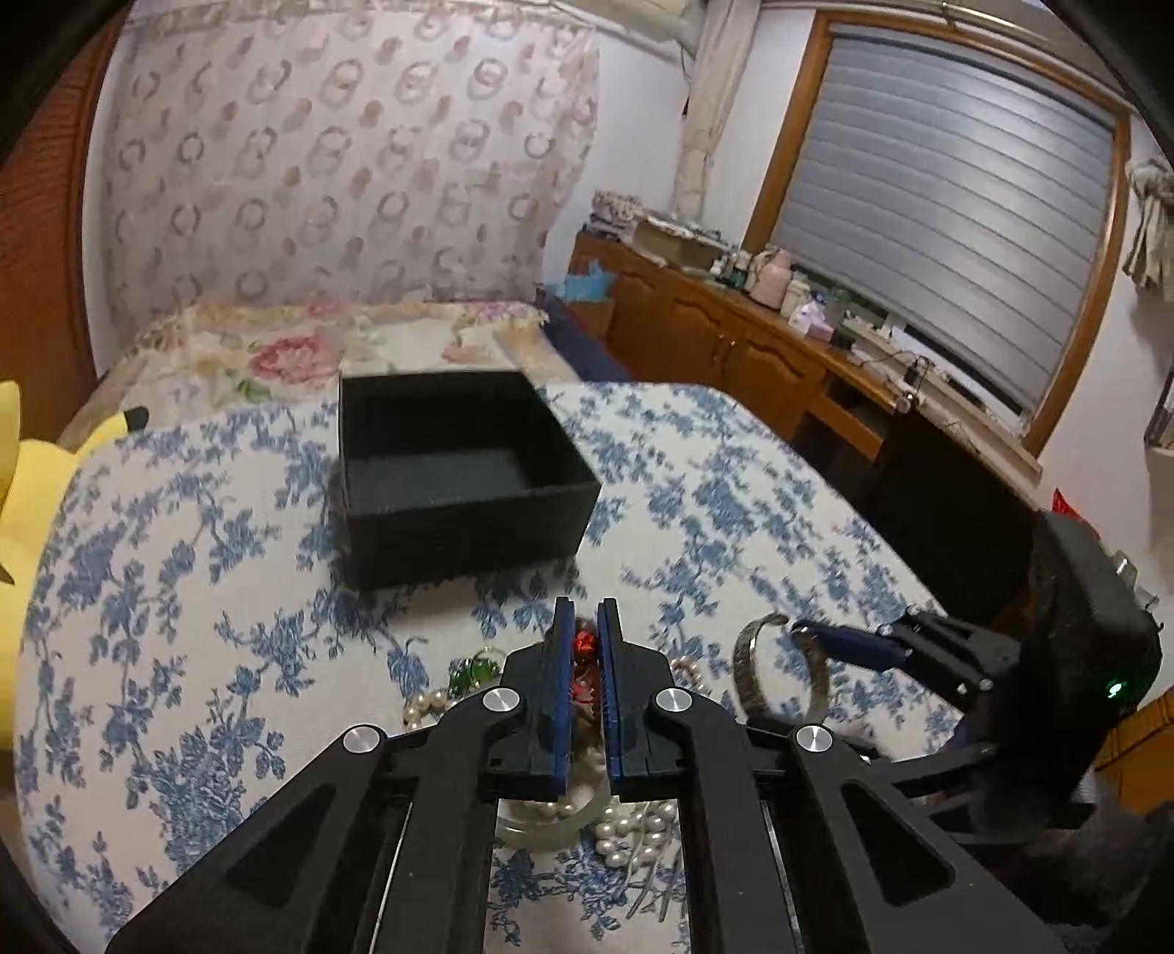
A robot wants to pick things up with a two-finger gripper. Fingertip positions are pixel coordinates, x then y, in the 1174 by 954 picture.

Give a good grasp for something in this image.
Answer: [[321, 495], [370, 492]]

